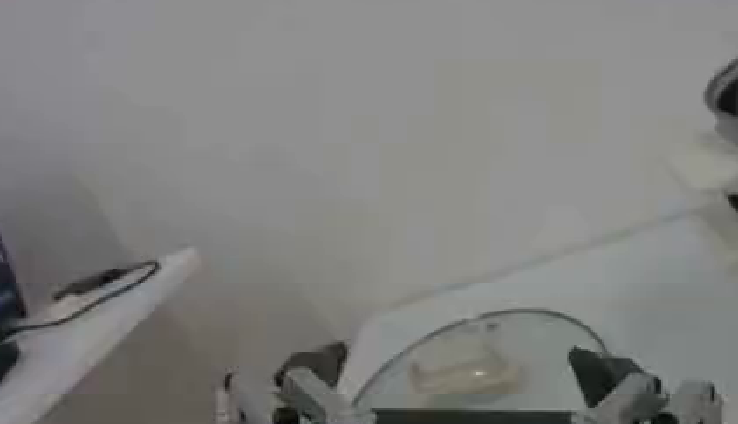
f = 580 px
Which is closer to the camera if you compare the spot at 662,283 and the spot at 170,140?
spot at 662,283
How much farther away does the spot at 459,222 sit than the spot at 105,311? (Unit: centimeters)
13.5
Given 200 centimeters, is the spot at 571,210 nearer the camera than that?
Yes.
The spot at 327,341 closer than the spot at 377,82?
No.
If you stretched a string from the spot at 327,341 straight to the spot at 459,222, how long would it be? (Unit: centimeters)
28.5
The spot at 170,140 and the spot at 571,210: distance? (Unit: centimeters)
54.7
